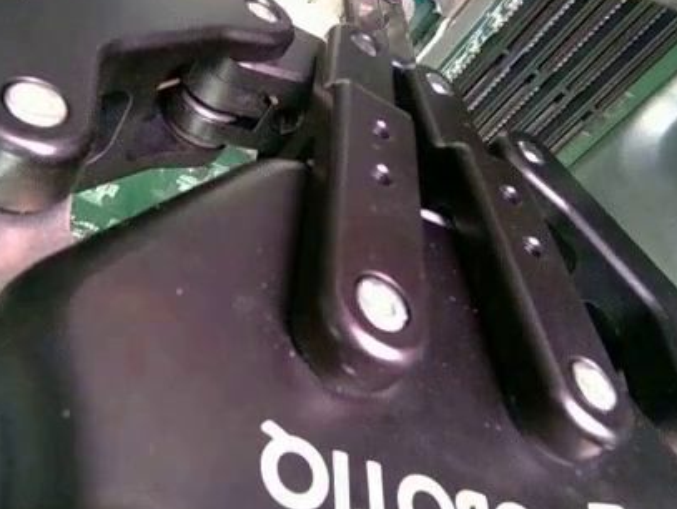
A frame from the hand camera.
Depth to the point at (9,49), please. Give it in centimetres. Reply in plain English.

From the viewpoint of this photo, the point at (9,49) is 6.9 cm away.

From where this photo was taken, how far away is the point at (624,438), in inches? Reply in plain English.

Looking through the camera, the point at (624,438) is about 2.8 in away.

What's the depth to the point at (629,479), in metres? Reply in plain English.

The camera sees the point at (629,479) at a depth of 0.073 m.

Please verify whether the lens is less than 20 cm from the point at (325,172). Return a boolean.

true

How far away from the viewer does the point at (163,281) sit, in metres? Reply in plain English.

In this image, the depth of the point at (163,281) is roughly 0.061 m.

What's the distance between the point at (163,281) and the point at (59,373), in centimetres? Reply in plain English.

The real-world distance between the point at (163,281) and the point at (59,373) is approximately 1.4 cm.

